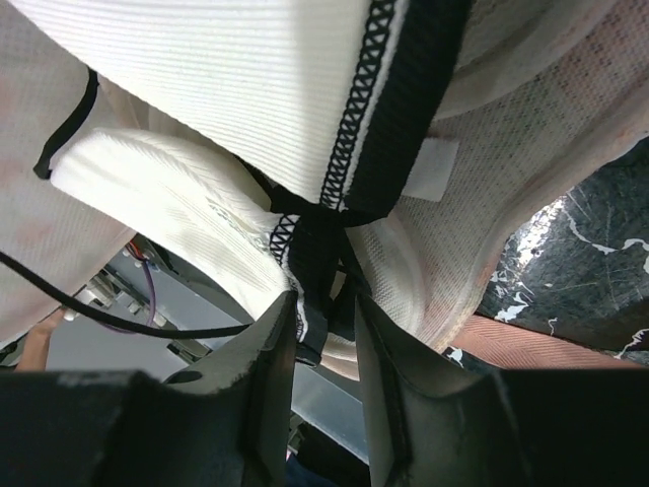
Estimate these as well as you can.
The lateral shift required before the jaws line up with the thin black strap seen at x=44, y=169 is 129 mm left.
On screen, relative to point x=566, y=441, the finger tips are higher.
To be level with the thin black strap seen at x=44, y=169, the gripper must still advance 63 mm.
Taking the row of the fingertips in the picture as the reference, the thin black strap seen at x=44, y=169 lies above it.
